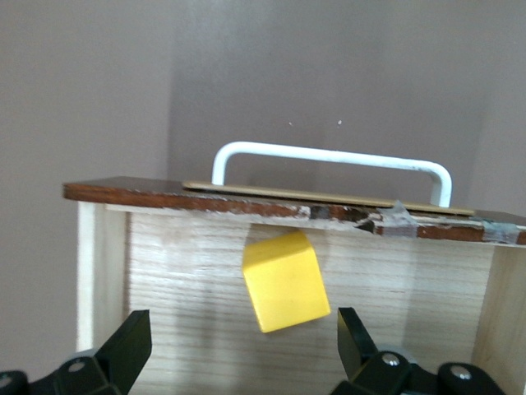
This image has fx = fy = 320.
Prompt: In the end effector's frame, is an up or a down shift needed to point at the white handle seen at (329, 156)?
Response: up

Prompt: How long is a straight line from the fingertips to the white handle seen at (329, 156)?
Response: 11.3 cm

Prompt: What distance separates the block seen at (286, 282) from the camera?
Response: 20.5 cm

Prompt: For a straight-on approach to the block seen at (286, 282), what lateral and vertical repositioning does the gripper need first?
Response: 2.5 cm right / 0.1 cm up

